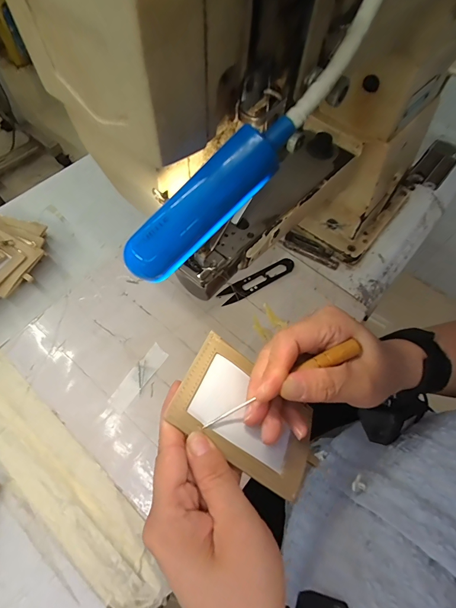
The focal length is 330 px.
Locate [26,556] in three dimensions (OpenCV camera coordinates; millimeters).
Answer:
(-189, 237, 312)

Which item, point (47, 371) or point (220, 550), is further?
point (47, 371)

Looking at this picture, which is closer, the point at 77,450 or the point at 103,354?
the point at 77,450

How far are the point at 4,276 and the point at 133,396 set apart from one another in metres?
0.212

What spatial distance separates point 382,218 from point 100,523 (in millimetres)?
548

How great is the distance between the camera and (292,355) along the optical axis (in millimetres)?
218

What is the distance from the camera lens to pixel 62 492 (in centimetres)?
33.8

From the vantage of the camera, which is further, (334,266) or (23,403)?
(334,266)

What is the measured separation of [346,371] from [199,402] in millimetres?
107

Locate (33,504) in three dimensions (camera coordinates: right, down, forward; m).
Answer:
(-0.195, 0.200, 0.334)

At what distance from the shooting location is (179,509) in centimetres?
17.9

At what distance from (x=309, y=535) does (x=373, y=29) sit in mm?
477

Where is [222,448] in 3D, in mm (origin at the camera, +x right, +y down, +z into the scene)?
(-3, 94, 217)

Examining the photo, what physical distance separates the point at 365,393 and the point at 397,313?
57.48 inches

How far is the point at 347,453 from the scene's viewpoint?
1.194 feet

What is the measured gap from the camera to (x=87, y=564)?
31.3cm

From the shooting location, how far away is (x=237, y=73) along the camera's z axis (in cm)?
13.5

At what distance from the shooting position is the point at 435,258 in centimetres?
139.9

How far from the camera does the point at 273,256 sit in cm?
48.8

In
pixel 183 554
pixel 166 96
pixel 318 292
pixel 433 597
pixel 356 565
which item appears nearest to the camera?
pixel 166 96

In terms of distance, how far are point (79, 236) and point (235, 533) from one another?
1.441 ft

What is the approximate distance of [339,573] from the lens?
23.8 cm

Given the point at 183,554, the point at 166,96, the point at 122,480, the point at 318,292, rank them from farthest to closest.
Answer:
the point at 318,292
the point at 122,480
the point at 183,554
the point at 166,96
